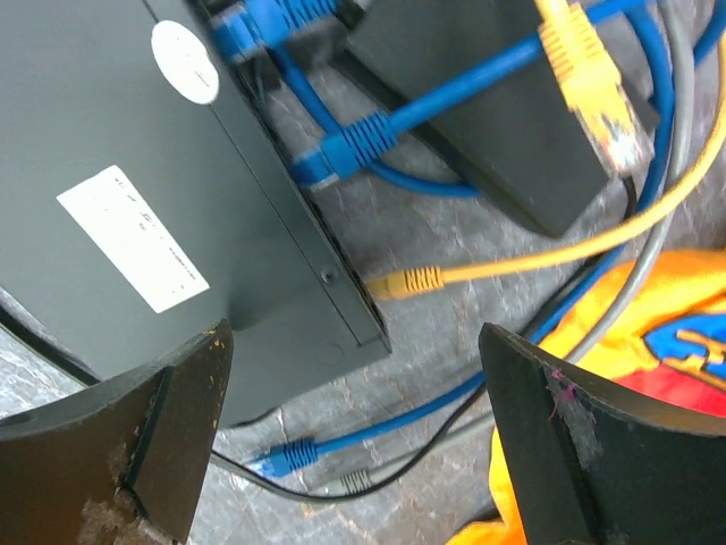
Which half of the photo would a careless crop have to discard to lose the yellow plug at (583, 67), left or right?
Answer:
Right.
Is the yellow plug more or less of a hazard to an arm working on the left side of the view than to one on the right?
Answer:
Less.
